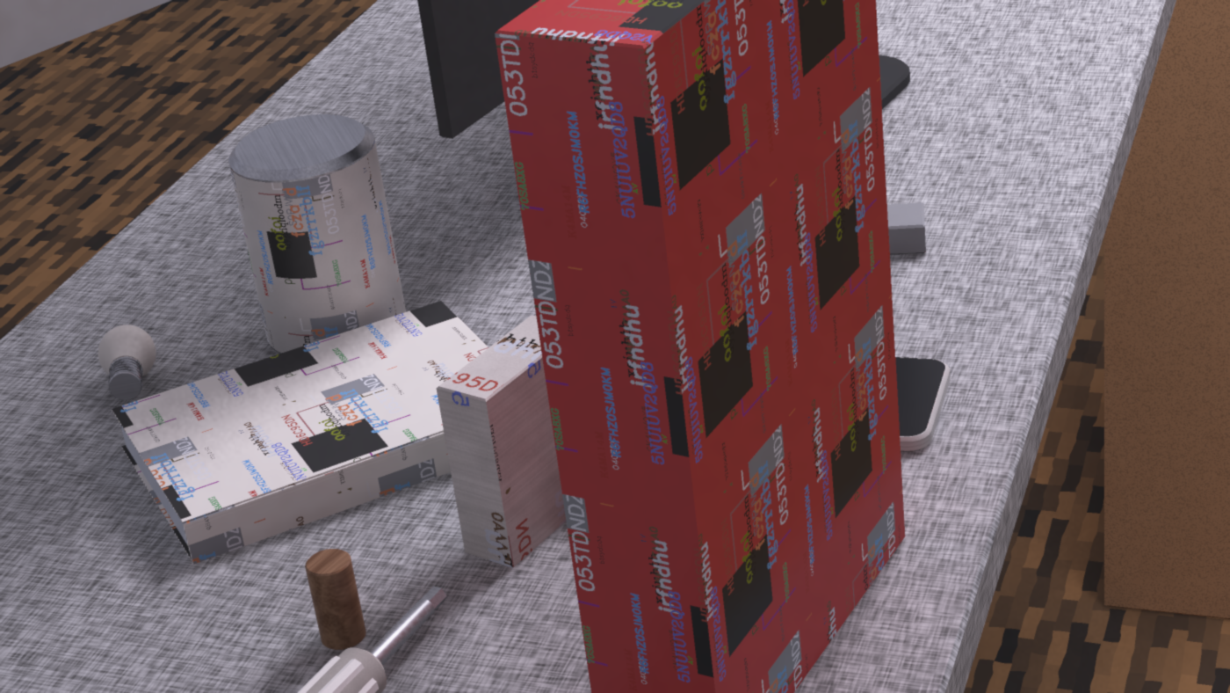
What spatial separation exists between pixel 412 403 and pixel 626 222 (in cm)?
35.5

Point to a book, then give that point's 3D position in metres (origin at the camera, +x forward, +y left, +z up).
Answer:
(299, 431), at (1.017, 0.148, -0.040)

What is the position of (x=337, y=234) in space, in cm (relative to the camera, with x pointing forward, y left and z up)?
(108.1, 13.8, 5.6)

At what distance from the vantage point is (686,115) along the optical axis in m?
0.689

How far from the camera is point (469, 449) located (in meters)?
0.918

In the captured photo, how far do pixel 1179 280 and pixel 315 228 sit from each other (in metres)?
1.264

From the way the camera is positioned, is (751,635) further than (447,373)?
No

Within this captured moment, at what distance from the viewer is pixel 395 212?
4.155 feet

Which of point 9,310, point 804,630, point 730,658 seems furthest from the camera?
point 9,310

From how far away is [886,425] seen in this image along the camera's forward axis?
887 millimetres

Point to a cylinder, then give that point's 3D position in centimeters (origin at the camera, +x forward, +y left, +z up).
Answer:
(336, 599), at (88.9, 11.4, -10.3)

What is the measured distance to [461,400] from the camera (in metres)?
0.906

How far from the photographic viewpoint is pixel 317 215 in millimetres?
1073

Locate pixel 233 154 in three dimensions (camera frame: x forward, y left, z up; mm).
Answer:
(1090, 192, 96)

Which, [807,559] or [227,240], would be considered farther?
[227,240]

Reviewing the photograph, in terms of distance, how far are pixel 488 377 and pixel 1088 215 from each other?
40.8 centimetres

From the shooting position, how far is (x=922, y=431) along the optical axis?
98.4 cm

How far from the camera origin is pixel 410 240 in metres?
1.232

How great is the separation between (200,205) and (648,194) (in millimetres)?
674
